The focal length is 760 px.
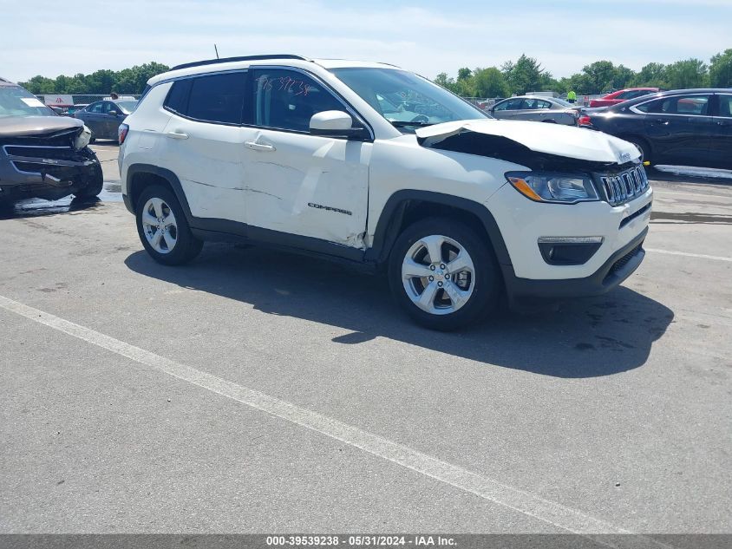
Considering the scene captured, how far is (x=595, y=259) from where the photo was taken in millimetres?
4763

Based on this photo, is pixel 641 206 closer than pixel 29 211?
Yes

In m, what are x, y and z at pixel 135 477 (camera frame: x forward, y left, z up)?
(3.34, 1.00, -0.89)

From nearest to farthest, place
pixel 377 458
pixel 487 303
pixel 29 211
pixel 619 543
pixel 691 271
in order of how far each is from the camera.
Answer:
pixel 619 543 → pixel 377 458 → pixel 487 303 → pixel 691 271 → pixel 29 211

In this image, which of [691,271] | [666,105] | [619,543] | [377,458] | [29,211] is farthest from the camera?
[666,105]

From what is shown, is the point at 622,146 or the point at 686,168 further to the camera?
the point at 686,168

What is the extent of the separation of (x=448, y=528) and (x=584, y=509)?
1.87ft

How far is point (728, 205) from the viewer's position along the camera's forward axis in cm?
1045

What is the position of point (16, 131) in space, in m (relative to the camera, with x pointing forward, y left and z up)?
(9.57, 4.38, 1.79)

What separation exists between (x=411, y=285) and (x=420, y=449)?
1841mm

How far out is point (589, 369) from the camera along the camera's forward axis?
4.52m

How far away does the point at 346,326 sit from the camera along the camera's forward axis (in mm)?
5367

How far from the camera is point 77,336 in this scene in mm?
5143

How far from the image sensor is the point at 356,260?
553cm

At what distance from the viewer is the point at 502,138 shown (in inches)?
189

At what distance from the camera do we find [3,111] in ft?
34.0

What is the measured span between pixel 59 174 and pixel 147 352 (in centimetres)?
592

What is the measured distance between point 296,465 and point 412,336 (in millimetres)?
1860

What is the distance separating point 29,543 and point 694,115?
43.2 feet

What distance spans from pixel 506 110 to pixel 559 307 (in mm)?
18941

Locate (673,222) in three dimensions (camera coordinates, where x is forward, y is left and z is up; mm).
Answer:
(9065, -3643, 617)

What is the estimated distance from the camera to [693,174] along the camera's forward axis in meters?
14.3

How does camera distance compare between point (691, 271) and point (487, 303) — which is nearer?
point (487, 303)
